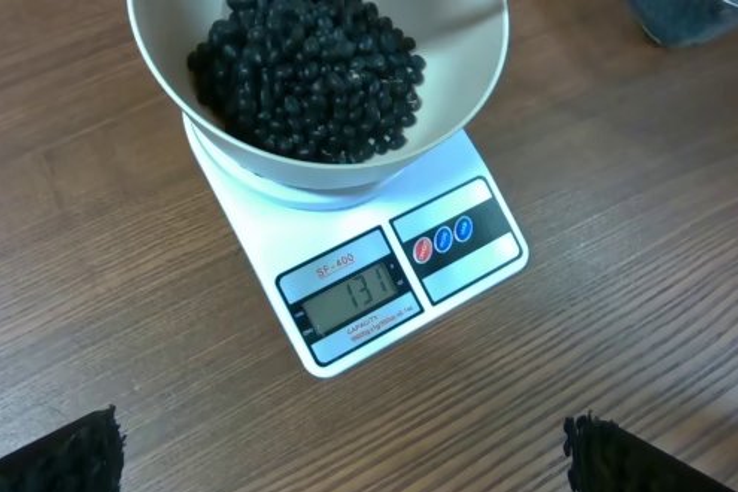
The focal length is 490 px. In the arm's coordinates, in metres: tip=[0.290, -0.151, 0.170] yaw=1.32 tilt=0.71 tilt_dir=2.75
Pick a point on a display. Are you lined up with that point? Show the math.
Display: pixel (367, 288)
Where the gripper would land if lowered straight down: (316, 407)
Error right in the picture ≈ 0.026 m
Error up in the picture ≈ 0.065 m
Picture right, in the arm's axes = (cos(yaw), sin(yaw)) = (cos(1.32), sin(1.32)) = (0.248, 0.969)
Picture up, in the arm's axes = (-sin(yaw), cos(yaw)) = (-0.969, 0.248)
Move = error right × picture right + error up × picture up = 0.026 × (0.248, 0.969) + 0.065 × (-0.969, 0.248) = (-0.057, 0.041) m
New position = tip + move = (0.290, -0.151) + (-0.057, 0.041) = (0.233, -0.110) m
Distance to move = √((-0.057)² + 0.041²) = 0.070 m
Lined up (within 0.02 m)? 0.070 ≥ 0.02, so no
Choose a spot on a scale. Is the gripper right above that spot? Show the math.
Scale: pixel (377, 254)
Where the gripper would land if lowered straight down: (316, 407)
Error right in the picture ≈ 0.031 m
Error up in the picture ≈ 0.084 m
Picture right, in the arm's axes = (cos(yaw), sin(yaw)) = (cos(1.32), sin(1.32)) = (0.248, 0.969)
Picture up, in the arm's axes = (-sin(yaw), cos(yaw)) = (-0.969, 0.248)
Move = error right × picture right + error up × picture up = 0.031 × (0.248, 0.969) + 0.084 × (-0.969, 0.248) = (-0.074, 0.051) m
New position = tip + move = (0.290, -0.151) + (-0.074, 0.051) = (0.216, -0.100) m
Distance to move = √((-0.074)² + 0.051²) = 0.090 m
Lined up (within 0.02 m)? 0.090 ≥ 0.02, so no
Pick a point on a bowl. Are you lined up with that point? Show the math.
Bowl: pixel (456, 29)
Where the gripper would land if lowered straight down: (316, 407)
Error right in the picture ≈ 0.065 m
Error up in the picture ≈ 0.197 m
Picture right, in the arm's axes = (cos(yaw), sin(yaw)) = (cos(1.32), sin(1.32)) = (0.248, 0.969)
Picture up, in the arm's axes = (-sin(yaw), cos(yaw)) = (-0.969, 0.248)
Move = error right × picture right + error up × picture up = 0.065 × (0.248, 0.969) + 0.197 × (-0.969, 0.248) = (-0.175, 0.112) m
New position = tip + move = (0.290, -0.151) + (-0.175, 0.112) = (0.115, -0.039) m
Distance to move = √((-0.175)² + 0.112²) = 0.208 m
Lined up (within 0.02 m)? 0.208 ≥ 0.02, so no
